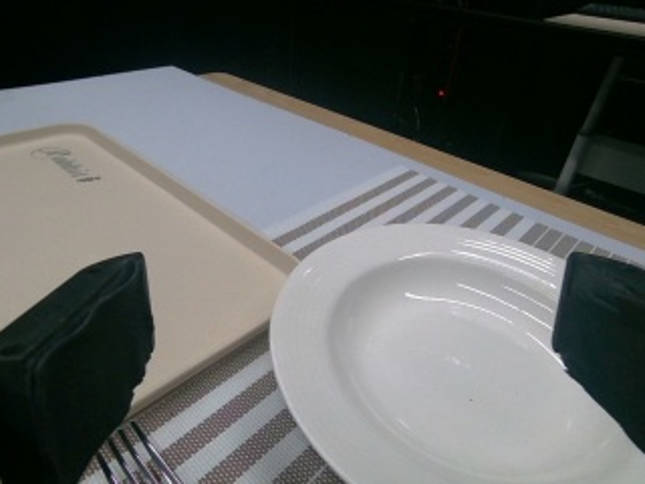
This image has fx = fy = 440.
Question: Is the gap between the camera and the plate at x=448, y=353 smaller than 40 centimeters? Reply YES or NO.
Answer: YES

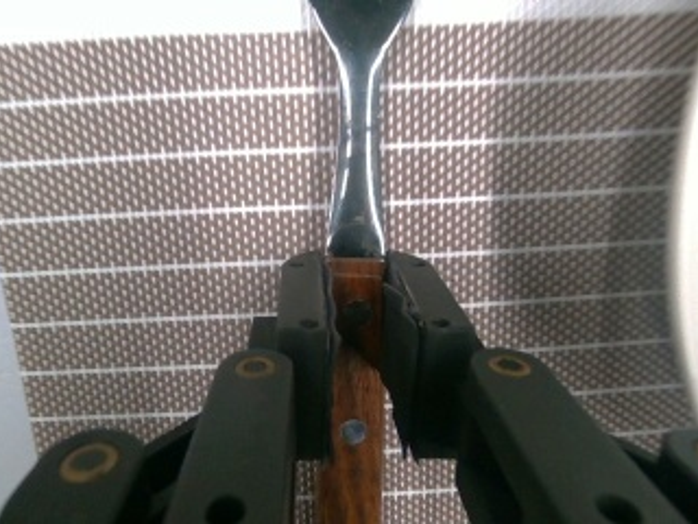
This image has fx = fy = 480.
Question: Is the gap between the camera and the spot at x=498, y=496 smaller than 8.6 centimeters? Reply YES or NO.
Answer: YES

